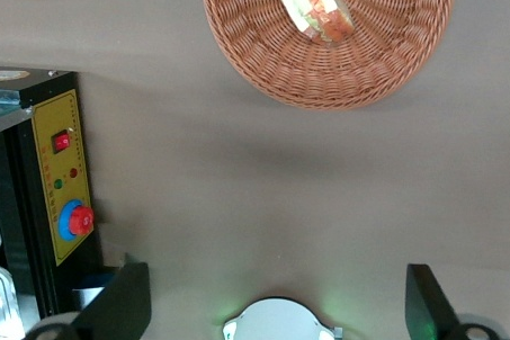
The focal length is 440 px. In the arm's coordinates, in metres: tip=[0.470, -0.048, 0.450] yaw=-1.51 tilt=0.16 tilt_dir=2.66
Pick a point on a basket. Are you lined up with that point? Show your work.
Basket: at (401, 24)
Spot straight below the gripper: (330, 70)
Error right in the picture ≈ 0.090 m
Error up in the picture ≈ 0.060 m
Picture right, in the arm's axes = (cos(yaw), sin(yaw)) = (cos(-1.51), sin(-1.51)) = (0.061, -0.998)
Picture up, in the arm's axes = (-sin(yaw), cos(yaw)) = (0.998, 0.061)
Move = error right × picture right + error up × picture up = 0.090 × (0.061, -0.998) + 0.060 × (0.998, 0.061) = (0.065, -0.086) m
New position = tip + move = (0.470, -0.048) + (0.065, -0.086) = (0.535, -0.134) m
Distance to move = √(0.065² + (-0.086)²) = 0.108 m
Lined up (within 0.02 m)? 0.108 ≥ 0.02, so no
